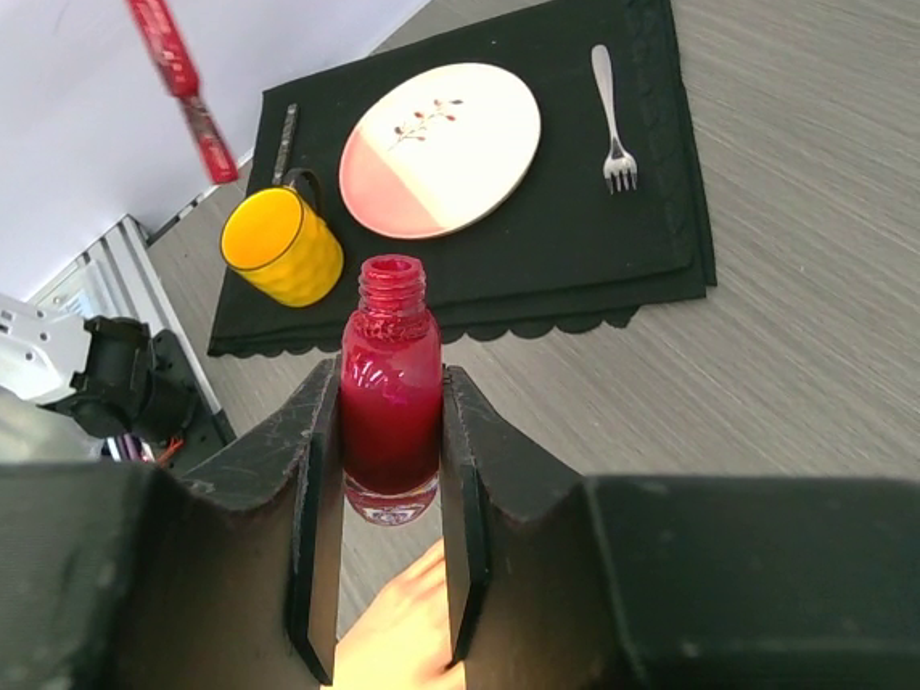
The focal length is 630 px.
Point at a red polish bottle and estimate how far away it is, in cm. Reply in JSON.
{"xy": [393, 336], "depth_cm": 11.5}
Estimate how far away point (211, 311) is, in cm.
67.1
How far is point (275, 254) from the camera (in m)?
0.552
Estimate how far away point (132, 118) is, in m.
0.731
